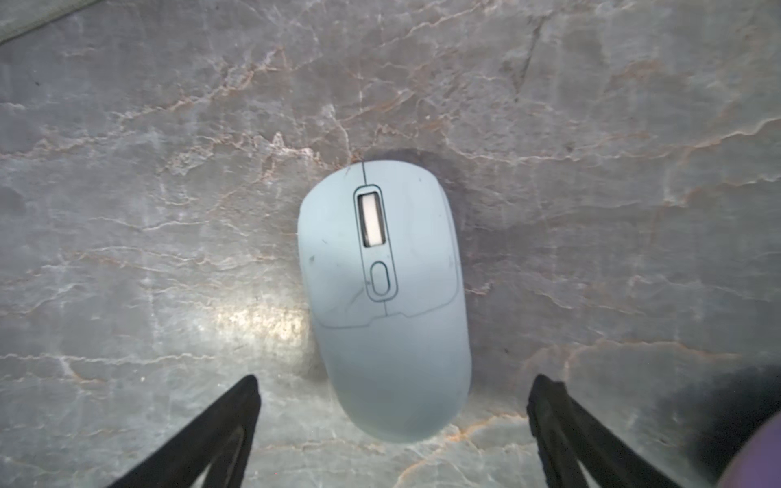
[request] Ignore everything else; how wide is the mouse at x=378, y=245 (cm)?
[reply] That'd be about 5.5 centimetres.
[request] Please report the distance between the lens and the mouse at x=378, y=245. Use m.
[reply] Depth: 0.091 metres.
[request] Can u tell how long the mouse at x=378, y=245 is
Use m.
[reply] 0.094 metres or so.
